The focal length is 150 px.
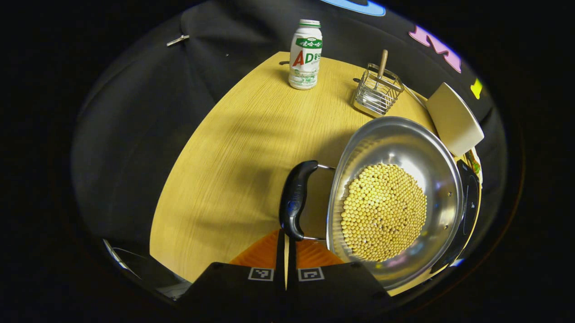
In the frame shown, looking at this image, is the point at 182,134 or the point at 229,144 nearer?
the point at 229,144

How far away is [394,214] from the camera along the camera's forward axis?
6.47 inches

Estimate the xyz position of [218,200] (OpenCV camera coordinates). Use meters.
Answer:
(-0.091, 0.058, 0.171)

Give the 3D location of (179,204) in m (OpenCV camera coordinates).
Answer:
(-0.158, 0.070, 0.161)

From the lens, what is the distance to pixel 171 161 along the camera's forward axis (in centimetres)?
53.3

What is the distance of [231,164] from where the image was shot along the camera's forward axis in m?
0.20

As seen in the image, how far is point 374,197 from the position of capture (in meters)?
0.18

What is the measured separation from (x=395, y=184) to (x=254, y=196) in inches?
8.54

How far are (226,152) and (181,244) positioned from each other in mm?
177

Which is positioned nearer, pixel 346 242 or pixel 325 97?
pixel 346 242

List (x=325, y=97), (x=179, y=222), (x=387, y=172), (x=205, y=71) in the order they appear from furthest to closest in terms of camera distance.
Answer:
(x=205, y=71), (x=325, y=97), (x=387, y=172), (x=179, y=222)

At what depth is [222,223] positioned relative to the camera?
0.16 metres

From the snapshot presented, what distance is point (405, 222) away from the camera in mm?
154

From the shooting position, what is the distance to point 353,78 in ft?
1.08

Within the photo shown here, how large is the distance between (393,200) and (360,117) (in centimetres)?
18.8

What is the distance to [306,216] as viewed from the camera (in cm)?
17.0

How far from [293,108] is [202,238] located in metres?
0.28

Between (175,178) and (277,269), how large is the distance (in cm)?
20.6

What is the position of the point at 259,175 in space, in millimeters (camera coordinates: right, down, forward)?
(-37, 21, 192)

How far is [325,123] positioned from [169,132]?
625mm

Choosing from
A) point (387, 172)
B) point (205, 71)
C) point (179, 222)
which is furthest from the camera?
point (205, 71)

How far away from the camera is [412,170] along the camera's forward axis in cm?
19.6

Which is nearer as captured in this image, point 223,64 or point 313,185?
point 313,185
